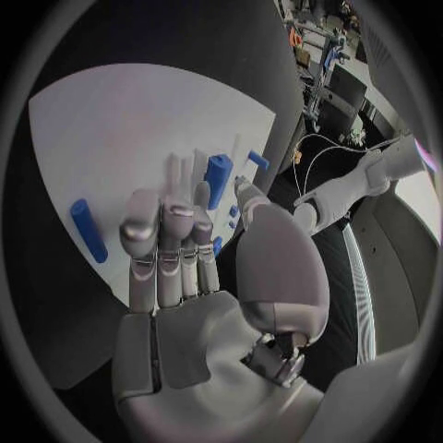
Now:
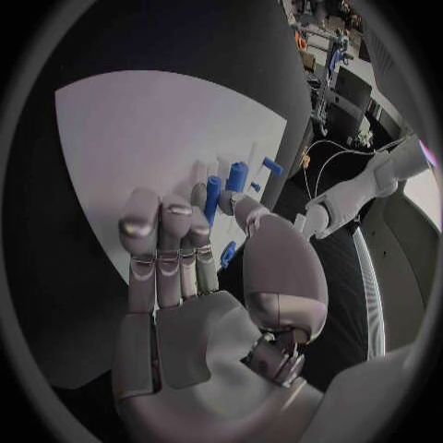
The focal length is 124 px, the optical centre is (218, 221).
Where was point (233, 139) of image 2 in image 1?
[214, 131]
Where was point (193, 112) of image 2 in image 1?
[166, 103]
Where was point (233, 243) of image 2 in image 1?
[219, 238]
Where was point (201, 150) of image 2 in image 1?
[177, 143]
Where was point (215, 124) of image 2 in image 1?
[192, 115]
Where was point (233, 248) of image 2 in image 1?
[219, 244]
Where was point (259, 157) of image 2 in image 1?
[244, 150]
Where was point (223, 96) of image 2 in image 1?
[202, 85]
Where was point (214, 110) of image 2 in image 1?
[191, 100]
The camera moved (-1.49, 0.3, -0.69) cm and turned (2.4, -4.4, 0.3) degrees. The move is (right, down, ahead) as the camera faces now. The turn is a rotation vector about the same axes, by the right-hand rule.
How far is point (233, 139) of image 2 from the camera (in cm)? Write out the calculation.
Match in image 1: (214, 131)
Lens distortion: too large to triangulate
Estimated depth ≈ 15.0 cm
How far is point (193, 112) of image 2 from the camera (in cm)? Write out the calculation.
Match in image 1: (166, 103)
Lens distortion: too large to triangulate
Estimated depth ≈ 9.4 cm
